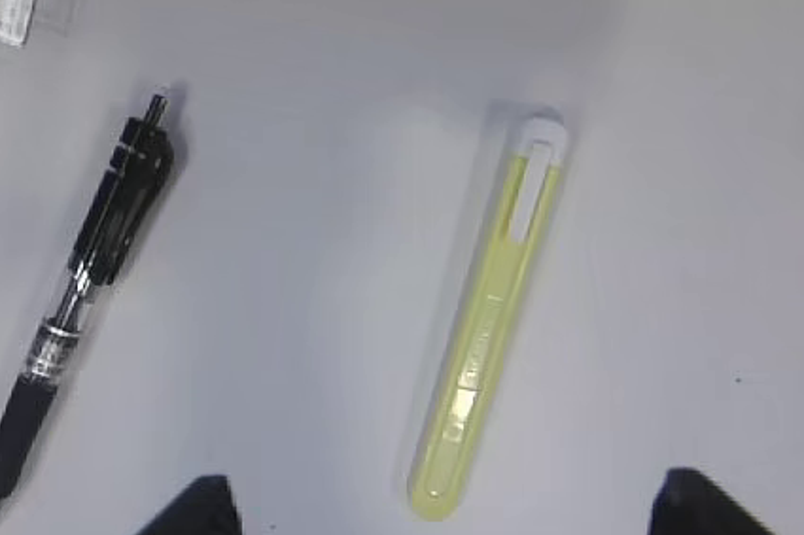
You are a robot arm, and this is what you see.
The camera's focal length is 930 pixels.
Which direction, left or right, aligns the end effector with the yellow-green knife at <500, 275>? For the yellow-green knife at <500, 275>, it's right.
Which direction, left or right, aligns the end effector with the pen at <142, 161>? For the pen at <142, 161>, it's left.
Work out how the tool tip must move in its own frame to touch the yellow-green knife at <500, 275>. You'd move 2.2 centimeters right, 3.3 centimeters down and 15.3 centimeters forward.
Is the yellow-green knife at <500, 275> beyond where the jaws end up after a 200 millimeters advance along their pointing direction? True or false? False
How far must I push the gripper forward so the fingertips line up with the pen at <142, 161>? About 16.3 centimeters.
